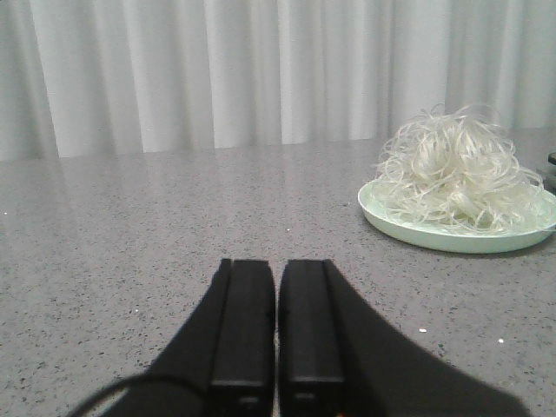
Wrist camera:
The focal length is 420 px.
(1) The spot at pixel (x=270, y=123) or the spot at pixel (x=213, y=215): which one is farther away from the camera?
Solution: the spot at pixel (x=270, y=123)
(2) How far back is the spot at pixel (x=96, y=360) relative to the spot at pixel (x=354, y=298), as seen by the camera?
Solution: 6.4 inches
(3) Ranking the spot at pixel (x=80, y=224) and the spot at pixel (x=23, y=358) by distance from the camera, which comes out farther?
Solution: the spot at pixel (x=80, y=224)
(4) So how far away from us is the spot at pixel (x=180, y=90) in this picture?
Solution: 30.8 inches
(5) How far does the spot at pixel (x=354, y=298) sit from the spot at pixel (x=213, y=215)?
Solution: 15.2 inches
